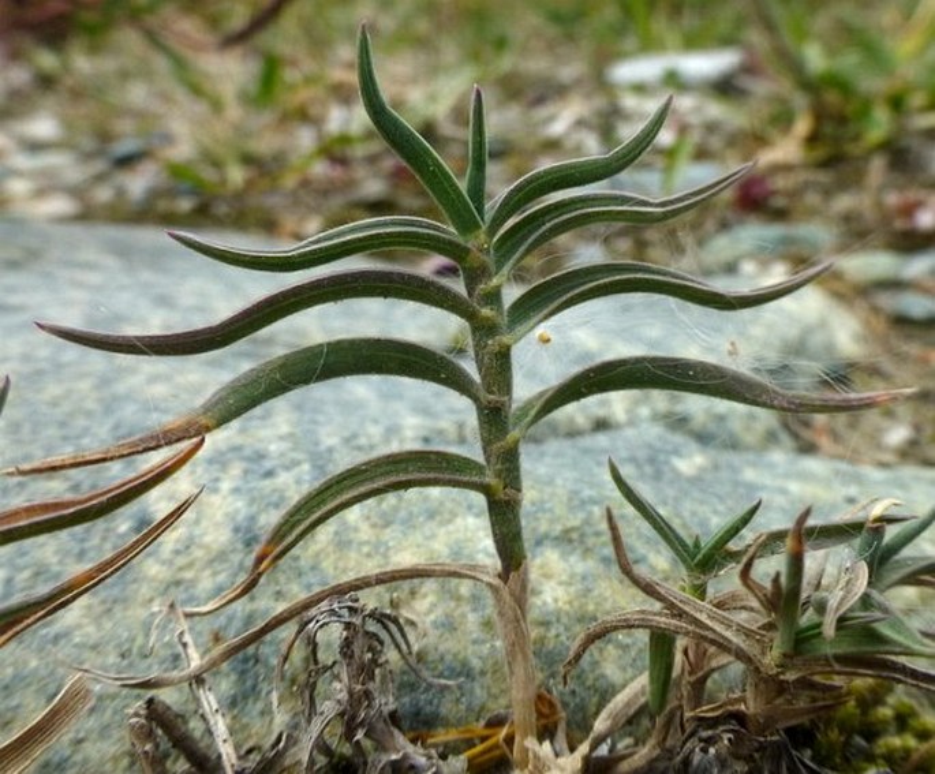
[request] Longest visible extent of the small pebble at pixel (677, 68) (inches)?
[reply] approximately 2.2in
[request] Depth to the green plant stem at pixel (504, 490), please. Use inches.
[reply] approximately 8.5in
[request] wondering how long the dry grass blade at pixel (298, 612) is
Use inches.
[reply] approximately 2.2in
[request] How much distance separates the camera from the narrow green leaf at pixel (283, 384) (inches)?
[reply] approximately 7.9in
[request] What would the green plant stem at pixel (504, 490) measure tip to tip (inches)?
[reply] approximately 2.8in
